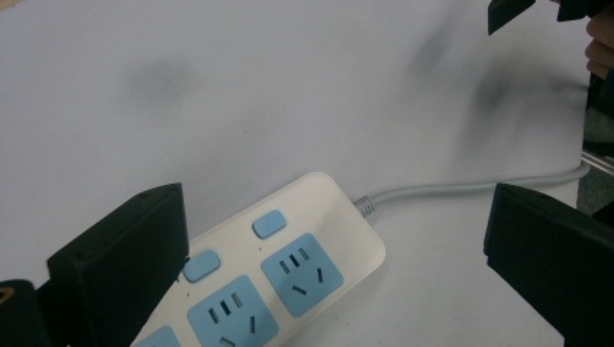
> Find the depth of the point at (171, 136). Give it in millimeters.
234 millimeters
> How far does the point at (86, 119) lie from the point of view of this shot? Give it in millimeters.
232 millimeters
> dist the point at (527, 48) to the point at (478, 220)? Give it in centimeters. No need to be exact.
24 centimeters
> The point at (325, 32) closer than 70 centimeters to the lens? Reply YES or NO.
YES
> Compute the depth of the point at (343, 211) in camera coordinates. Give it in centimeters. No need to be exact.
19 centimeters
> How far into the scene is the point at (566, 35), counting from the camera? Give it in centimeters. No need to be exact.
37 centimeters
